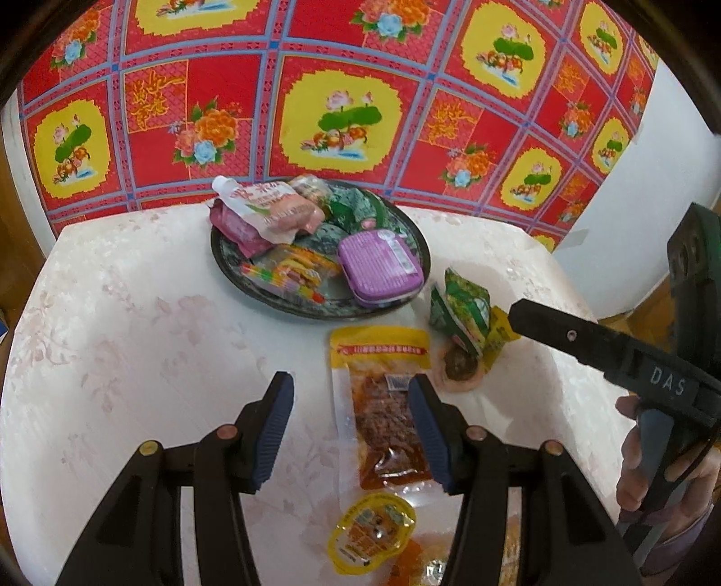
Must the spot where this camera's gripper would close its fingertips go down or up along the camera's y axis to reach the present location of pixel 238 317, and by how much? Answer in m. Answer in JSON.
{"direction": "up", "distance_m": 0.028}

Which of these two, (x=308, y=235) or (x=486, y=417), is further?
(x=308, y=235)

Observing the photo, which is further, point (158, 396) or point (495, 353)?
point (495, 353)

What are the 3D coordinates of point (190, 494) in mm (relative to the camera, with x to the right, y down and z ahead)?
(-80, 95, 98)

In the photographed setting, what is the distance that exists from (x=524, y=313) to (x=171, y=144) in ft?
1.013

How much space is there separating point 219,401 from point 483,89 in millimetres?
360

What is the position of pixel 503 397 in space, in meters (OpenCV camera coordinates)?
(0.115, 0.067, 0.175)

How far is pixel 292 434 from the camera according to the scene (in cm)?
13.3

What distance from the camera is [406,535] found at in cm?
9.7

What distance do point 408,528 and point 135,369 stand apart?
17.5 cm

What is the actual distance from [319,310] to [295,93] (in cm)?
19.3

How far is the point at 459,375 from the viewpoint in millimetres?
172

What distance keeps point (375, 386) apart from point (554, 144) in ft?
1.318

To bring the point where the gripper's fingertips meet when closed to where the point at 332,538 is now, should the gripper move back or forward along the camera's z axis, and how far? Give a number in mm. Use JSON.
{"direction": "back", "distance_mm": 38}

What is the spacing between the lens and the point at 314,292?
0.502ft

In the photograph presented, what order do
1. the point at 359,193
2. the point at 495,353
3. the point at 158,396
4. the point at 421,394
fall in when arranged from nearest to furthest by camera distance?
the point at 421,394, the point at 158,396, the point at 495,353, the point at 359,193

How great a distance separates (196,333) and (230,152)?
17.8 centimetres

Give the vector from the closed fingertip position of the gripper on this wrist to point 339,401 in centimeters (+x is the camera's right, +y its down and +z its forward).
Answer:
(-0.5, 1.8, 1.6)

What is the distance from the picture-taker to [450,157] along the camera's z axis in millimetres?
271

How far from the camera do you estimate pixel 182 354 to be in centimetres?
14.3

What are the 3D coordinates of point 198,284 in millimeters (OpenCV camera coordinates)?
(-107, -16, 174)

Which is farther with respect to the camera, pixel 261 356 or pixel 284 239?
pixel 284 239

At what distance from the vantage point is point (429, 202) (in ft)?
1.064

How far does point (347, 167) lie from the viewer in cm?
26.4

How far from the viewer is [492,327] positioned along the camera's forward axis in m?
0.185

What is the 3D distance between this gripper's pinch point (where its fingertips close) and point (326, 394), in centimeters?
2.9

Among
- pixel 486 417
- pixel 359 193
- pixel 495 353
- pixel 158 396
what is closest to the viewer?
pixel 158 396
